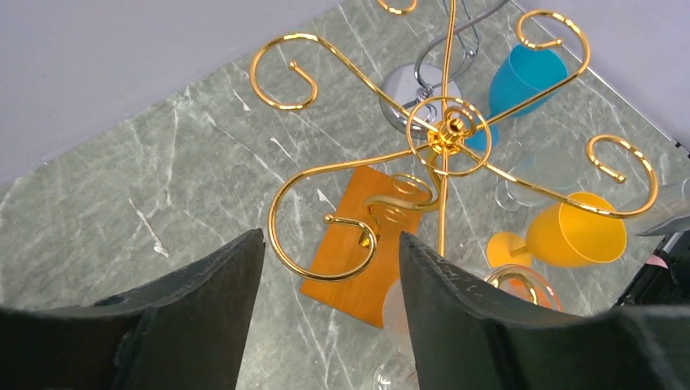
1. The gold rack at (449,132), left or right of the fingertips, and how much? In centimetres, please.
7.1 cm to the right
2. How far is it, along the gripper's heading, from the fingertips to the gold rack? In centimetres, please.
roughly 9.0 cm
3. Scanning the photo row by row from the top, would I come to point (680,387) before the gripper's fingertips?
no
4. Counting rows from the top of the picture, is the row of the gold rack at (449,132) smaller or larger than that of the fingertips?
smaller
